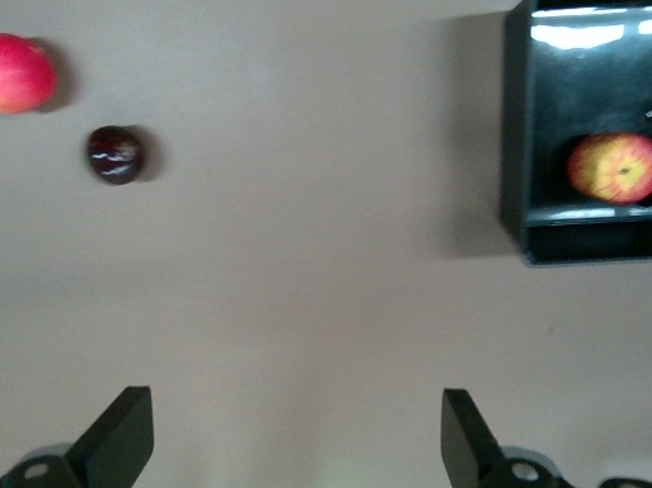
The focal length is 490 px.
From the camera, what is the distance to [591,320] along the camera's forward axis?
0.563 metres

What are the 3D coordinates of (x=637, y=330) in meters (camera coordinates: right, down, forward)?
(0.359, 0.099, 0.564)

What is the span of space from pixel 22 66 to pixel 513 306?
0.565 m

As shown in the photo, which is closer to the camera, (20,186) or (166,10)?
(166,10)

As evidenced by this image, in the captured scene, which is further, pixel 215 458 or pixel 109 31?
pixel 215 458

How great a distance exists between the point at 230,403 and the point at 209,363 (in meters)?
0.061

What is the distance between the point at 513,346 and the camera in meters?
0.577

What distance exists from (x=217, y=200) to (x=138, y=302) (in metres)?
0.161

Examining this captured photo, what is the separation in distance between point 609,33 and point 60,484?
559mm

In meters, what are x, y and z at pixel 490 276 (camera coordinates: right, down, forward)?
(0.185, 0.037, 0.552)

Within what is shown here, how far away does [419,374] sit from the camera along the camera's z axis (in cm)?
59.4

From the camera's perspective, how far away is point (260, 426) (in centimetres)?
62.8

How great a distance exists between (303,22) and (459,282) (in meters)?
0.324

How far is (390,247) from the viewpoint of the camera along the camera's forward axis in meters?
0.547

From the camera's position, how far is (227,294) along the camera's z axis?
1.883ft

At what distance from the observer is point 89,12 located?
0.488 metres

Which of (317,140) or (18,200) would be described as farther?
(18,200)

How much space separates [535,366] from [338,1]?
46.4 cm

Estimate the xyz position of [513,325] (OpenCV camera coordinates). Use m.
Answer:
(0.216, 0.093, 0.569)

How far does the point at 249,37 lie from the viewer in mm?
488

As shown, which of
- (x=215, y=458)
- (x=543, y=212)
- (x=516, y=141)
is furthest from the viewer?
(x=215, y=458)

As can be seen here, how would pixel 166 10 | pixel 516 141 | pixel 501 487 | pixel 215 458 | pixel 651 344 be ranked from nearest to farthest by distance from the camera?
pixel 501 487 → pixel 516 141 → pixel 166 10 → pixel 651 344 → pixel 215 458

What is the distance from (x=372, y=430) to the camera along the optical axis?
621mm
